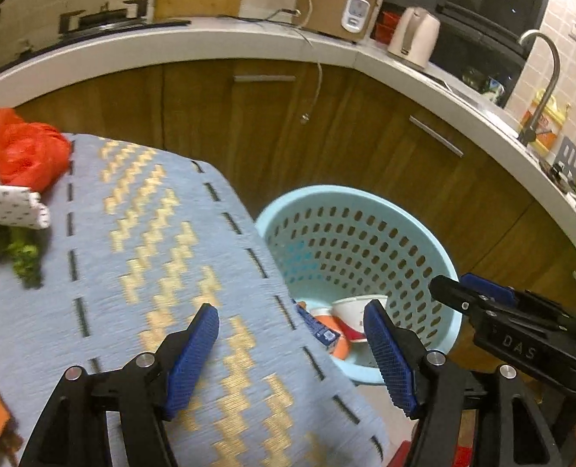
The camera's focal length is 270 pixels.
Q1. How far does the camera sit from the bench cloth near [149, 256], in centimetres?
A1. 15.8 centimetres.

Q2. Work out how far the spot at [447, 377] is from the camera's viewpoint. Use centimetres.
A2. 6.2 centimetres.

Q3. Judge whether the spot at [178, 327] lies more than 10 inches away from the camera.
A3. Nope.

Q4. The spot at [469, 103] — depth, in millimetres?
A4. 656 millimetres.

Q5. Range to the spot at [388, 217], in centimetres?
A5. 37.6 centimetres.

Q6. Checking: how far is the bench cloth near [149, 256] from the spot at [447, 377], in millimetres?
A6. 172 millimetres.

